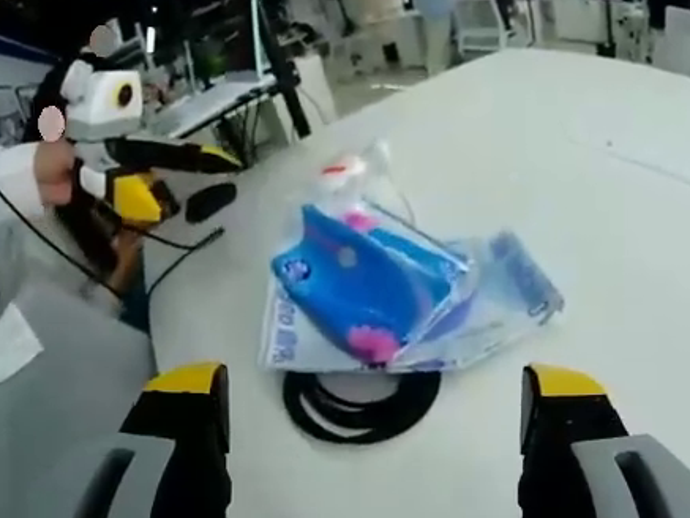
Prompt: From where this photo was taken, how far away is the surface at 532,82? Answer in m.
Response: 0.563 metres

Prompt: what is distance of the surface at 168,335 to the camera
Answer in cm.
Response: 33.0 centimetres

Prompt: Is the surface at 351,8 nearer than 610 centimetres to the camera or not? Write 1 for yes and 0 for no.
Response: 1

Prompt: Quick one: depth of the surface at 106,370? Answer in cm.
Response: 26.1 centimetres

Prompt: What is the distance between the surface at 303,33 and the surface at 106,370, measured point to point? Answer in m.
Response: 5.289 metres

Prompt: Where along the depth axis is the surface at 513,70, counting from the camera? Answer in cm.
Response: 65.6 centimetres

